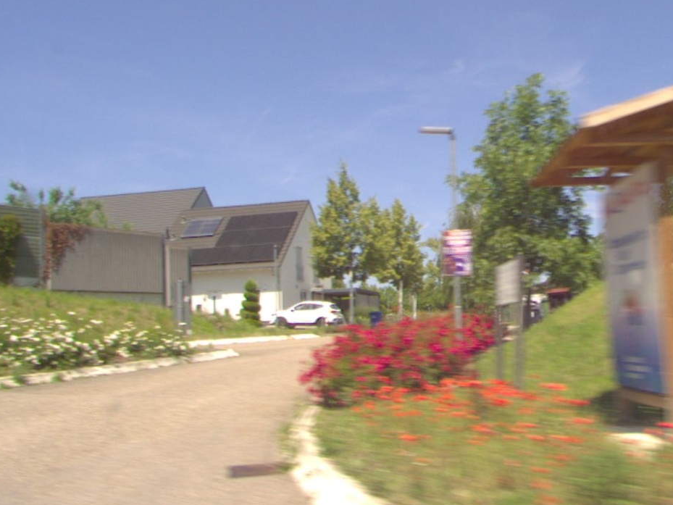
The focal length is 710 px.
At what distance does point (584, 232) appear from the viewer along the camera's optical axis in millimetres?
21114

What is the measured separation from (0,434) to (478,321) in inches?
433

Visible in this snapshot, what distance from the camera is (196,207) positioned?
55.7 meters

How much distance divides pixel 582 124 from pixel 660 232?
100 centimetres

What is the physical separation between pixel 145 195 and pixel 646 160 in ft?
189

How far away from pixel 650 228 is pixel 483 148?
13.8 metres

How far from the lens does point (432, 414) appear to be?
6.06 metres

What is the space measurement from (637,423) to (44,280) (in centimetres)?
2783

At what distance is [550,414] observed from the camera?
5.16 meters

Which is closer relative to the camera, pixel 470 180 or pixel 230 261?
pixel 470 180

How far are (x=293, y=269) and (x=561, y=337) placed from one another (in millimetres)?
39628

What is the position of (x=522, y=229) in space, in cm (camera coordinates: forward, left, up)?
(1905, -510, 64)

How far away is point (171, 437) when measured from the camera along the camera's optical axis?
807 cm

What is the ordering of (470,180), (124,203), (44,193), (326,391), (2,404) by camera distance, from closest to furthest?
1. (326,391)
2. (2,404)
3. (470,180)
4. (44,193)
5. (124,203)

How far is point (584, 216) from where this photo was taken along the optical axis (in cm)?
2117

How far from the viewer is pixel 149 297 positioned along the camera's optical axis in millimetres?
33234

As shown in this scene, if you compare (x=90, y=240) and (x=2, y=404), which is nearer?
(x=2, y=404)

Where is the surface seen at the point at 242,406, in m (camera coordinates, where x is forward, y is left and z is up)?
(10.19, 1.27, -2.06)

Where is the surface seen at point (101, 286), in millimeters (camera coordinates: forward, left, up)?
(31845, 9530, -1422)

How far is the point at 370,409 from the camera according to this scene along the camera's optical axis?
7.26m

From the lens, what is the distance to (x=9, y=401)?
1091 centimetres

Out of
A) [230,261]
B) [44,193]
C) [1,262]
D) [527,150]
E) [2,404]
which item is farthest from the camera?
[230,261]
